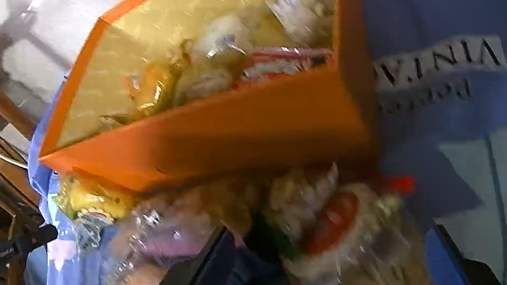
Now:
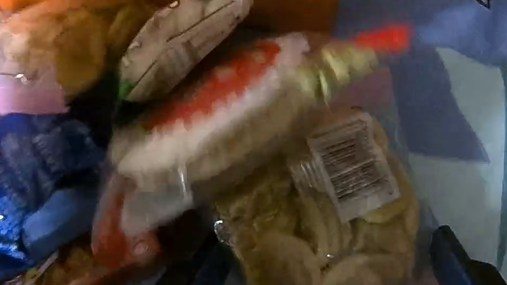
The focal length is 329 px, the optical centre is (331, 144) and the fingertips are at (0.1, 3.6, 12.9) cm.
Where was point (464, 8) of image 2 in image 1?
[452, 107]
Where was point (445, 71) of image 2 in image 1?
[446, 158]
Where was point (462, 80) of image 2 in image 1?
[459, 159]
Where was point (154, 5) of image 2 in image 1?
[263, 175]
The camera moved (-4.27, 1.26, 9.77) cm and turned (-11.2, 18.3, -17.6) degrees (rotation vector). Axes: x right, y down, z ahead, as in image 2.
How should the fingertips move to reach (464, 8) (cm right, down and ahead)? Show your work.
Same point in image 1: (452, 107)
Lens distortion: large, but it mostly cancels out here
Without the rotation = (452, 107) rotated by (11.2, -18.3, 17.6) degrees = (360, 67)
Shift in x = 360 - 464 = -104 px
Pixels from centre = 360 - 331 = 29 px
Depth = (focal length × move right - pixels from centre × move ahead) / shift = (329 × (-4.27) - 29 × 9.77) / (-104) = (-1404.83 - 283.33) / (-104) = -1688.16 / (-104) = 16.2 cm
Right of the camera ≈ 7.5 cm
Down from the camera ≈ -7.7 cm
From the fingertips = (right, down, depth) - fingertips = (7.5, -7.7, 16.2) - (0.1, 3.6, 12.9) = (7.4, -11.3, 3.3) cm
Would the fingertips close on that exact spot? no
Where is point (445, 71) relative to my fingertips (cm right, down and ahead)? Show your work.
Same point in image 1: (446, 158)
Lens distortion: small
Without the rotation = (446, 158) rotated by (11.2, -18.3, 17.6) degrees = (339, 112)
Shift in x = 339 - 445 = -106 px
Pixels from centre = 339 - 331 = 8 px
Depth = (focal length × move right - pixels from centre × move ahead) / shift = (329 × (-4.27) - 8 × 9.77) / (-106) = (-1404.83 - 78.16) / (-106) = -1482.99 / (-106) = 14.0 cm
Right of the camera ≈ 5.2 cm
Down from the camera ≈ -3.3 cm
From the fingertips = (right, down, depth) - fingertips = (5.2, -3.3, 14.0) - (0.1, 3.6, 12.9) = (5.1, -6.9, 1.1) cm
Would the fingertips close on that exact spot? no
